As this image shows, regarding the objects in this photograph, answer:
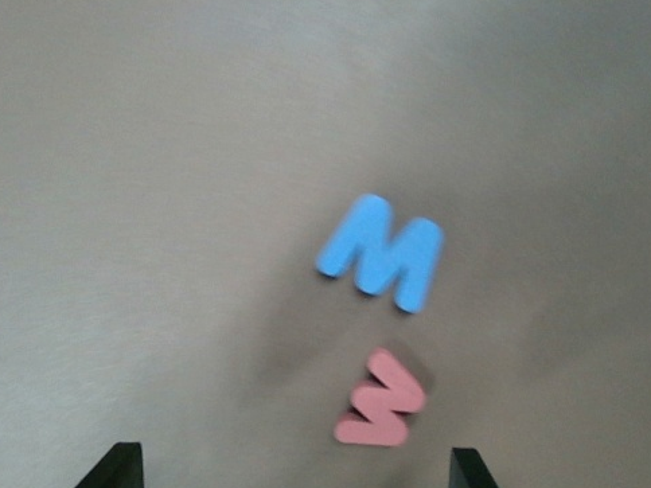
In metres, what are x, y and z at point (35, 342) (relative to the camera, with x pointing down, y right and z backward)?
(0.036, -0.106, -0.188)

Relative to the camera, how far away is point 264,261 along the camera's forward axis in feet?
0.601

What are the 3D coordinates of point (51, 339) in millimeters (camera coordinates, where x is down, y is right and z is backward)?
(35, -100, -187)

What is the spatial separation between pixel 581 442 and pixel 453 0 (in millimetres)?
162

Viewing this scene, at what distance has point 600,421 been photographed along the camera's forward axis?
18.4 centimetres

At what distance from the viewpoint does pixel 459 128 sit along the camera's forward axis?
179mm

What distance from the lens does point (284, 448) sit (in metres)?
0.188

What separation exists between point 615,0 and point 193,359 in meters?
0.189

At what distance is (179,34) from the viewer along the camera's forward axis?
17.8 centimetres

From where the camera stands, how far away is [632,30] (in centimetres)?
17.6

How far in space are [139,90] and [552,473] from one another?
0.660ft

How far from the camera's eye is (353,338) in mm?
185

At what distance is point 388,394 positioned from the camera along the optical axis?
0.179 metres

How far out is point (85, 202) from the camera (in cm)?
18.3

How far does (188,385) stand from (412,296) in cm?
8.7

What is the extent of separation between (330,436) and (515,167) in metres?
0.116

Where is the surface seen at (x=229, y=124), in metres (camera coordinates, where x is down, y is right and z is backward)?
(-0.040, -0.033, -0.180)

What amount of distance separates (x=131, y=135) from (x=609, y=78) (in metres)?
0.163
